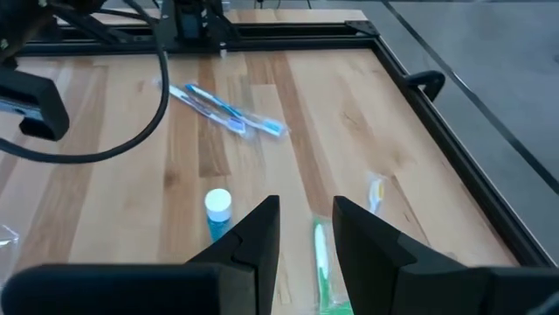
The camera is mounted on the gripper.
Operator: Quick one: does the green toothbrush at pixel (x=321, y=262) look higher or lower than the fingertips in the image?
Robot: lower
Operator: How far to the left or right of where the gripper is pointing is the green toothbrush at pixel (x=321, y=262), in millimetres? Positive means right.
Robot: +34
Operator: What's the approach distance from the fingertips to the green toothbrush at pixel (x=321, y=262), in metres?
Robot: 0.147
